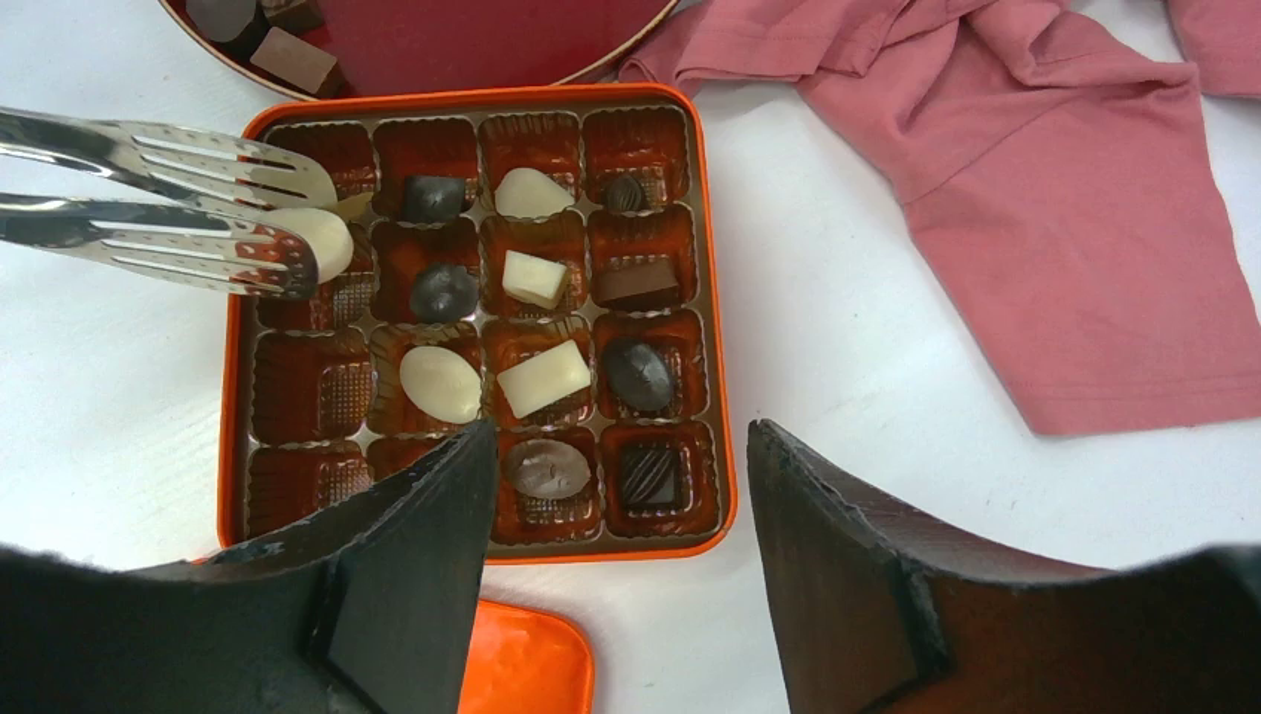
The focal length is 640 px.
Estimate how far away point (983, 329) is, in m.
0.29
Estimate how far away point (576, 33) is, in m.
0.32
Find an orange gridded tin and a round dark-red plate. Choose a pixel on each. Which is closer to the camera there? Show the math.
Orange gridded tin: at (326, 430), depth: about 26.4 cm
Round dark-red plate: at (409, 45), depth: about 31.5 cm
Comparison: 26.4 < 31.5
Answer: orange gridded tin
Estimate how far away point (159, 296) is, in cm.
29.5
